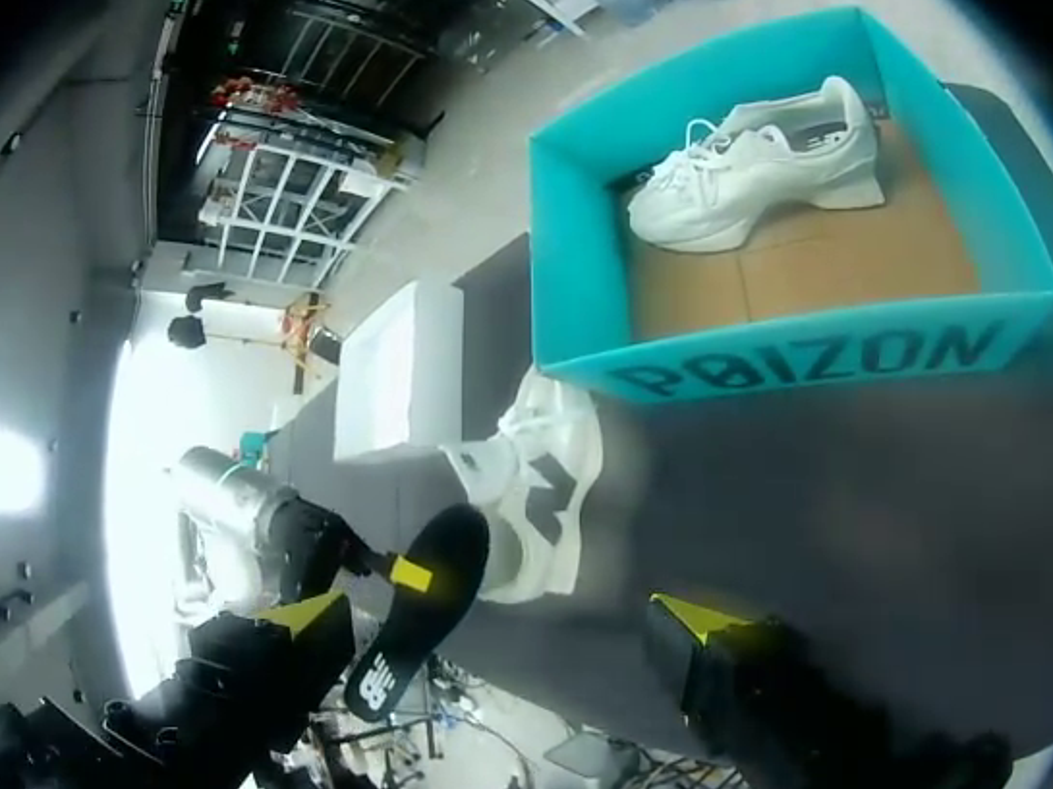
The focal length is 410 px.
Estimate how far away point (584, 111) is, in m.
0.299
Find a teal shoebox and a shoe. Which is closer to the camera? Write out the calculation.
Teal shoebox: pixel (597, 337), depth ≈ 37.9 cm
Shoe: pixel (532, 472), depth ≈ 43.1 cm
Comparison: 37.9 < 43.1
Answer: teal shoebox
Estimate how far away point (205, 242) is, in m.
3.592
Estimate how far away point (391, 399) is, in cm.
80.5
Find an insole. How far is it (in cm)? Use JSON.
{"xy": [451, 546], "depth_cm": 40.1}
